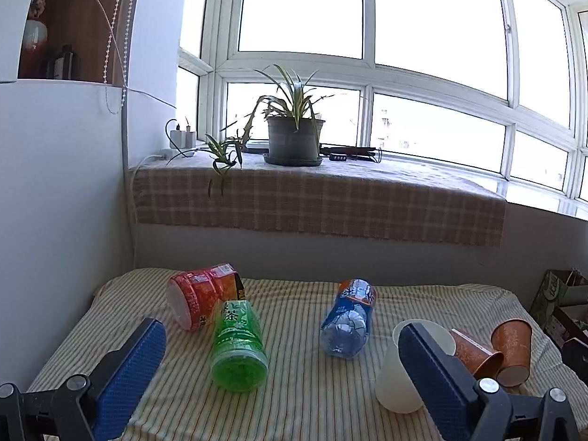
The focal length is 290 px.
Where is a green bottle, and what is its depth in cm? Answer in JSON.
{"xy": [237, 356], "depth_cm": 28.2}
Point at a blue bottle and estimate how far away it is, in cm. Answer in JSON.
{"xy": [344, 331], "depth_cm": 33.5}
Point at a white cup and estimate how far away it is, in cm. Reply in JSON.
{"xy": [396, 392], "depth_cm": 25.7}
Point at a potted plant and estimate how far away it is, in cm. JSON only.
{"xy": [295, 126], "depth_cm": 61.9}
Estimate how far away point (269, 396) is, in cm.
29.6
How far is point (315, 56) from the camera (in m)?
1.08
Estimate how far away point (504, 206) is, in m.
0.55
